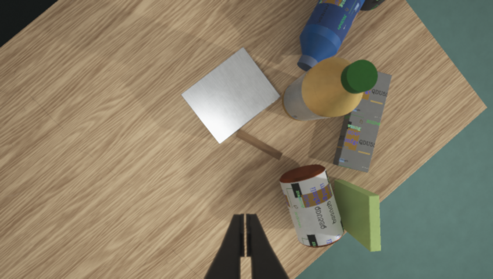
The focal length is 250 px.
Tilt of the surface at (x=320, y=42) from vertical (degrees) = 54
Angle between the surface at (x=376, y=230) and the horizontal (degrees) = 0
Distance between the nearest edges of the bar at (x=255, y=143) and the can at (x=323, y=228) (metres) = 0.023
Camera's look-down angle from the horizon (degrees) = 86
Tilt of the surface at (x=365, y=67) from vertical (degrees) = 90
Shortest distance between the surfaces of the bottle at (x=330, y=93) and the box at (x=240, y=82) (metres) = 0.010
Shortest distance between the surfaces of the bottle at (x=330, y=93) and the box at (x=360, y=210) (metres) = 0.115
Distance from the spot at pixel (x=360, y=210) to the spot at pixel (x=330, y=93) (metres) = 0.187
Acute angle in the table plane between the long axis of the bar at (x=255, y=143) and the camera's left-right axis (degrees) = 29
